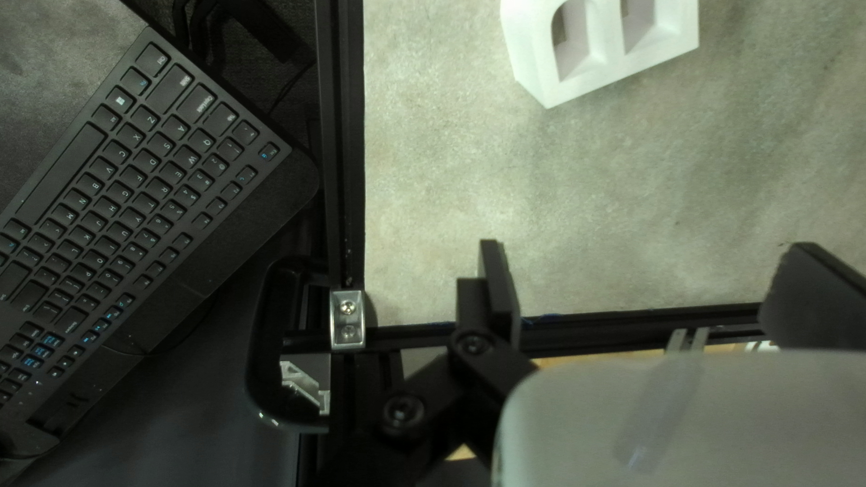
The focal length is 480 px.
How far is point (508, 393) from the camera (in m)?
0.087
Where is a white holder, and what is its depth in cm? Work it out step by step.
Location: (582, 43)
Edges: (509, 54), (681, 54)
Size in the image = 681 - 509 = 172 px
Real size ≈ 6.8 cm
Distance from the camera = focal length * real size / size in the image = 480 * 6.8 / 172 = 19.0 cm
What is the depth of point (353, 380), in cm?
26.5
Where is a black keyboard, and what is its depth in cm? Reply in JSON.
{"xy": [163, 154], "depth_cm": 37.7}
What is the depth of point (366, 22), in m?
0.201
